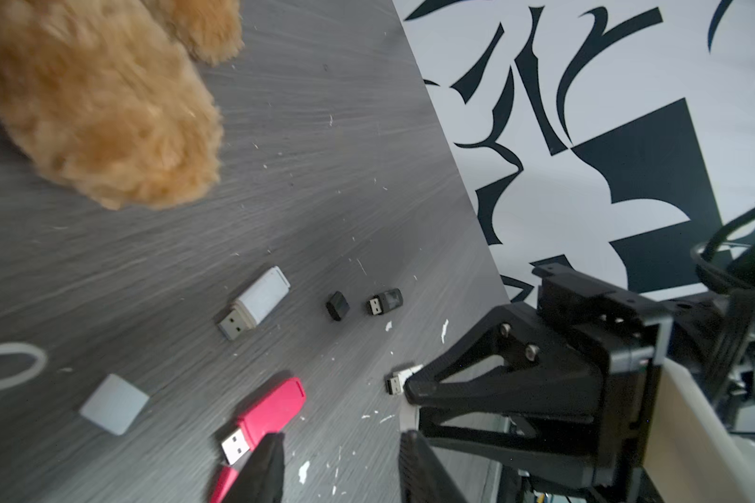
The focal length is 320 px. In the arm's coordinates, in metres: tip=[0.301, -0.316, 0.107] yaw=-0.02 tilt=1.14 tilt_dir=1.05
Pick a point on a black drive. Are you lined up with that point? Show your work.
Black drive: at (385, 301)
Going straight down, the gripper lands at: (202, 446)
Offset right in the picture ≈ 0.145 m
Offset up in the picture ≈ 0.107 m
Picture right, in the arm's axes = (cos(yaw), sin(yaw)) = (cos(-0.02), sin(-0.02)) = (1.000, -0.020)
Picture up, in the arm's axes = (-sin(yaw), cos(yaw)) = (0.020, 1.000)
Move = offset right * picture right + offset up * picture up = 0.145 * (1.000, -0.020) + 0.107 * (0.020, 1.000) = (0.147, 0.104) m
Target = tip + move = (0.301, -0.316) + (0.147, 0.104) = (0.448, -0.212) m
Distance to move = sqrt(0.147^2 + 0.104^2) = 0.180 m
Lined up (within 0.02 m)? 0.180 >= 0.02, so no
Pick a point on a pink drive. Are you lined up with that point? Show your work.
Pink drive: at (267, 417)
Going straight down, the gripper lands at: (202, 446)
Offset right in the picture ≈ 0.030 m
Offset up in the picture ≈ 0.014 m
Picture right, in the arm's axes = (cos(yaw), sin(yaw)) = (cos(-0.02), sin(-0.02)) = (1.000, -0.020)
Picture up, in the arm's axes = (-sin(yaw), cos(yaw)) = (0.020, 1.000)
Move = offset right * picture right + offset up * picture up = 0.030 * (1.000, -0.020) + 0.014 * (0.020, 1.000) = (0.030, 0.013) m
Target = tip + move = (0.301, -0.316) + (0.030, 0.013) = (0.331, -0.303) m
Distance to move = sqrt(0.030^2 + 0.013^2) = 0.033 m
Lined up (within 0.02 m)? 0.033 >= 0.02, so no
